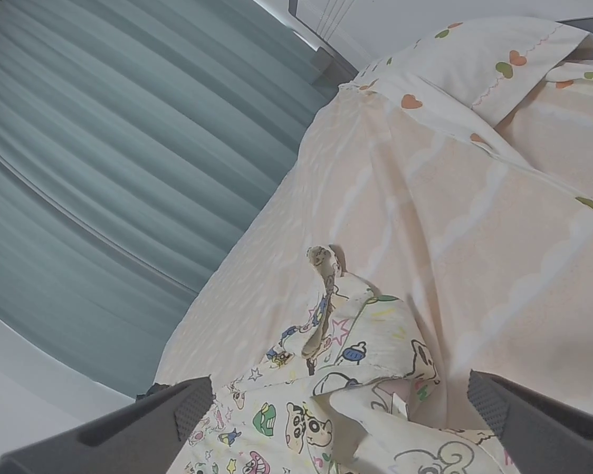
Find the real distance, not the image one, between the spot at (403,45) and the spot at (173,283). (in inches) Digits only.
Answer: 74.6
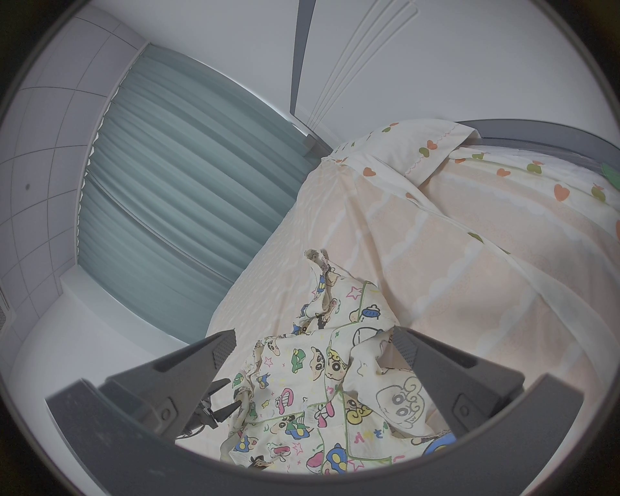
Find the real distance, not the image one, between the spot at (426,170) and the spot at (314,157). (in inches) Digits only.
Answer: 50.9
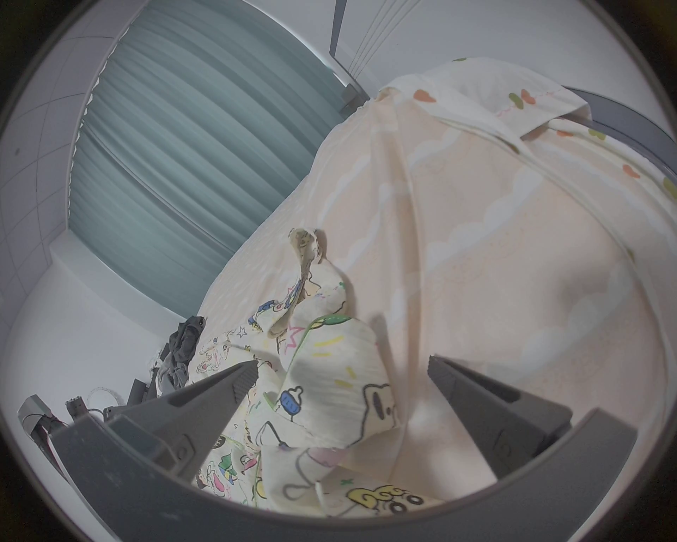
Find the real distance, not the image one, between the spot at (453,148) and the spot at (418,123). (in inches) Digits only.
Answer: 1.8
